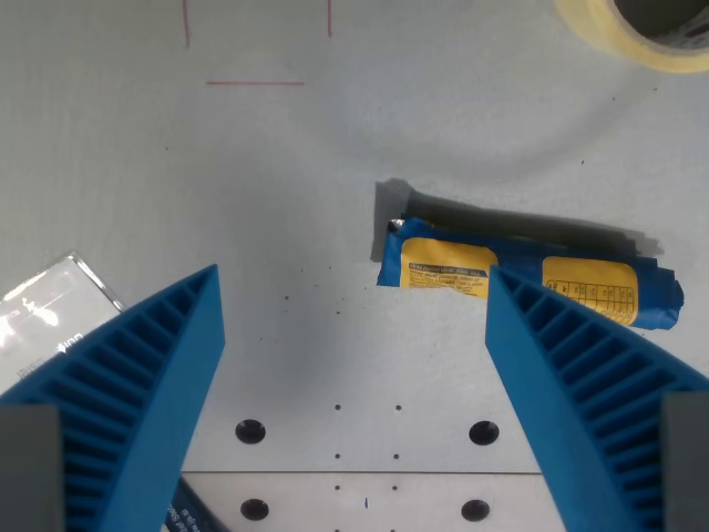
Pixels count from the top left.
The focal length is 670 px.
**Question:** please estimate depth for the desk at pixel <277, 222>
A rough figure will do. Tell me briefly.
**Answer:** It's roughly 14 inches from the lens.

**Question:** closest to cam between the packet at pixel <443, 263> and the spot at <484, 430>? Tell me briefly.
**Answer:** The packet at pixel <443, 263> is closest.

**Question:** What is the distance between the packet at pixel <443, 263> and the desk at pixel <277, 222>, measured point to point? A rough figure will do. Tell me briefly.
**Answer:** Around 3 inches.

**Question:** Depth estimate for the spot at <403, 486>, please. A rough figure will do. Tell me briefly.
**Answer:** Looks like 17 inches.

